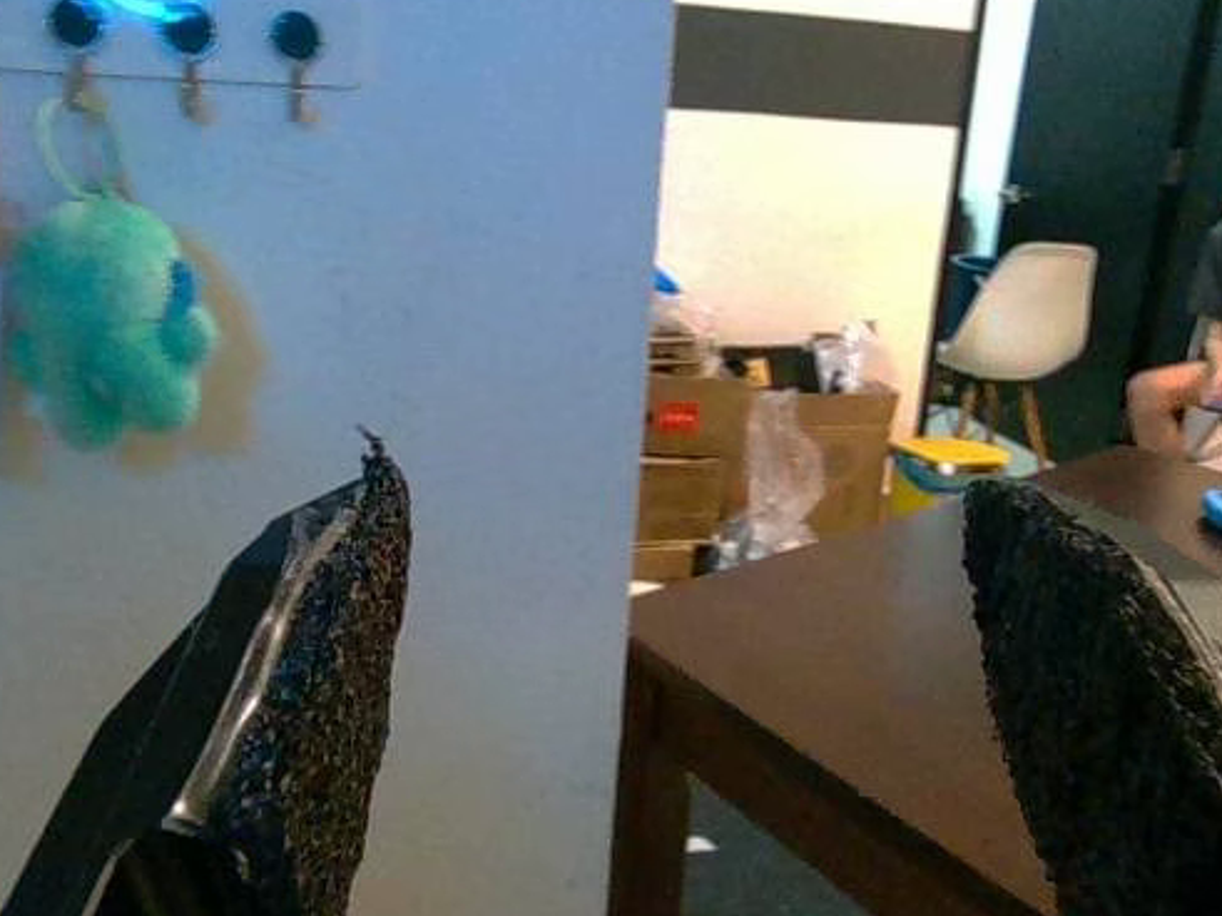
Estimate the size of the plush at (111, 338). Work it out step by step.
True size ≈ 8.7 cm
Edge pixels: (59, 208), (148, 430)
Size in pixels = √((148 - 59)² + (430 - 208)²) = 239 px
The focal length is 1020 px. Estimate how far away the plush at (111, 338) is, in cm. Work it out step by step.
Depth = focal length × true size / size in pixels = 1020 × 8.7 / 239 = 37.1 cm
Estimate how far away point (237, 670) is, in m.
0.075
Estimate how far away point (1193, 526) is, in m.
0.885
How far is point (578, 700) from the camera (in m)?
0.512
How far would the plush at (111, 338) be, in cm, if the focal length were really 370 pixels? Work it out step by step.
Depth = focal length × true size / size in pixels = 370 × 8.7 / 239 = 13.5 cm
